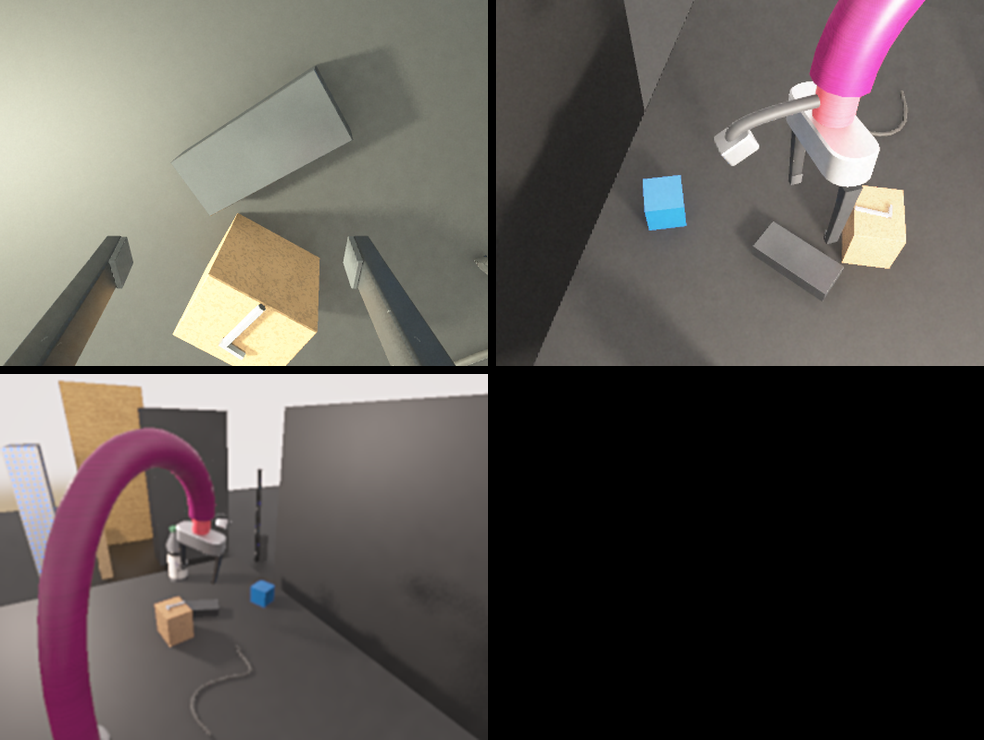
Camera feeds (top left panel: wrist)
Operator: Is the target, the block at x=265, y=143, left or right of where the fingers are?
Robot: Right for the block at x=265, y=143.
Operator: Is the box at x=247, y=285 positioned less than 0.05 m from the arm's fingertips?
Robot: no
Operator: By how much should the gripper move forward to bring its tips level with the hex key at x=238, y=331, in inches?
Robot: 1.3 in forward.
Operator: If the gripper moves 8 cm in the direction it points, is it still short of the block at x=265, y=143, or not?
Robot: yes
